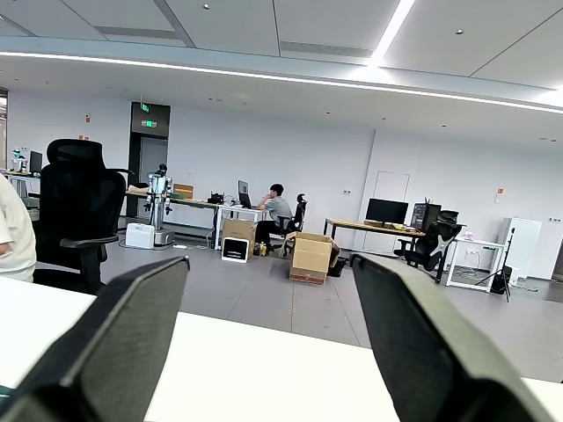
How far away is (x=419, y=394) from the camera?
62 millimetres

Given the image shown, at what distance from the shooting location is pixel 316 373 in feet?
1.166

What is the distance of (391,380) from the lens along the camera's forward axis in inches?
2.86

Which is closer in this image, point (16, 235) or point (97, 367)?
point (97, 367)

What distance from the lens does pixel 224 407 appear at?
0.286m

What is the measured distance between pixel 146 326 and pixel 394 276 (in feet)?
0.221

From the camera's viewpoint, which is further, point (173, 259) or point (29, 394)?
point (173, 259)

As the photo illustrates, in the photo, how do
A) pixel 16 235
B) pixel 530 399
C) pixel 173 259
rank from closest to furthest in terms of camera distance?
pixel 530 399 < pixel 173 259 < pixel 16 235

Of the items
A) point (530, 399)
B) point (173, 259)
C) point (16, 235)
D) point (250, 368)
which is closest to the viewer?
point (530, 399)

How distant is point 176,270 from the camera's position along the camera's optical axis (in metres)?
0.088

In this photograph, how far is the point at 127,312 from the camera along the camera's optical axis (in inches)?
2.47

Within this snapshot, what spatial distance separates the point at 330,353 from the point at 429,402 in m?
0.372

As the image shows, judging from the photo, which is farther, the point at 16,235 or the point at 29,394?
the point at 16,235

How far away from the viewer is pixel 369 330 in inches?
3.38

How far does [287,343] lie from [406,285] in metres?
0.378

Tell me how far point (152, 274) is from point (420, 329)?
69 mm

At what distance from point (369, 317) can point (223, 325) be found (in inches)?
15.41

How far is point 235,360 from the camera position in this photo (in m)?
0.362

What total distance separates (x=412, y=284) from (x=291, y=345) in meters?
0.373

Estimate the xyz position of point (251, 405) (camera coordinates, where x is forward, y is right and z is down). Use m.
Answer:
(0.291, -0.029, 0.189)

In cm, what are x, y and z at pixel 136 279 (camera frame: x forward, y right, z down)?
(6.9, -3.6, 1.2)

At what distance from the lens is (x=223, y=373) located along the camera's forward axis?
1.100 ft

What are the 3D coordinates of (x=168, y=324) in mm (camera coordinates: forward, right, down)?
(84, -34, 29)
